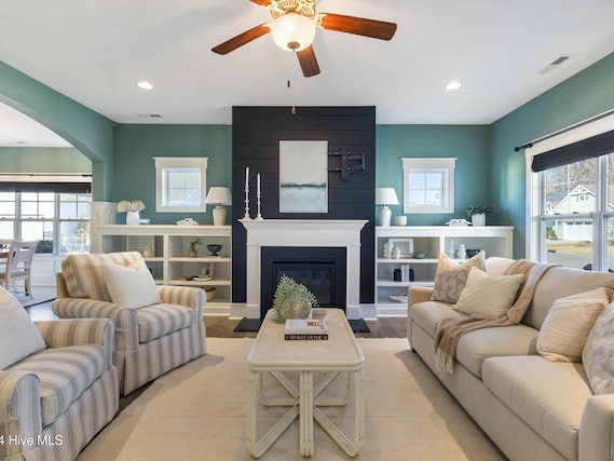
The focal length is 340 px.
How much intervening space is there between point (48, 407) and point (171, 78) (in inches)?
120

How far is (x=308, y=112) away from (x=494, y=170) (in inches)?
109

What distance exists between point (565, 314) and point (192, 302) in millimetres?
2661

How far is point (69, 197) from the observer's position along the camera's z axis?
643 cm

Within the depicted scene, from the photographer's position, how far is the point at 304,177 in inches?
170

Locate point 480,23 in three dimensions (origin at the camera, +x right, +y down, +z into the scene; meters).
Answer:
(1.28, -1.53, 2.48)

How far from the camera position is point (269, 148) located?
4299 millimetres

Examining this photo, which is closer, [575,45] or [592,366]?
[592,366]

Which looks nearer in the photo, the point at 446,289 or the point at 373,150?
the point at 446,289

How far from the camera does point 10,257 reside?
493 cm

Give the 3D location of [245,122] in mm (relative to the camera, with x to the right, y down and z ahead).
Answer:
(-776, -1366, 4279)

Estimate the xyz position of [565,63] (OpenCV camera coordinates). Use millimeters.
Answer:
(2358, -1523, 3045)

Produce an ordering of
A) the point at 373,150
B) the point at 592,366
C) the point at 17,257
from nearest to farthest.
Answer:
1. the point at 592,366
2. the point at 373,150
3. the point at 17,257

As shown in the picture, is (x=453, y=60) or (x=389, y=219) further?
(x=389, y=219)

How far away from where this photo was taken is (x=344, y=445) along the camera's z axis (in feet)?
5.68

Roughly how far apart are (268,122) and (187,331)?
2.69m

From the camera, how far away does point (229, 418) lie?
2.05 m

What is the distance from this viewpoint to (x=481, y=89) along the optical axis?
3.65 meters

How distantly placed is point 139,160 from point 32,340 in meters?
3.71

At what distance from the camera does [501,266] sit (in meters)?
2.90

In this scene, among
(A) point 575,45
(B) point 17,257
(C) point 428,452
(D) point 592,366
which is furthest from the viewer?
(B) point 17,257

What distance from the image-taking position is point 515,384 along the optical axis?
61.4 inches

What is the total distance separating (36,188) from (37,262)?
1.38 metres
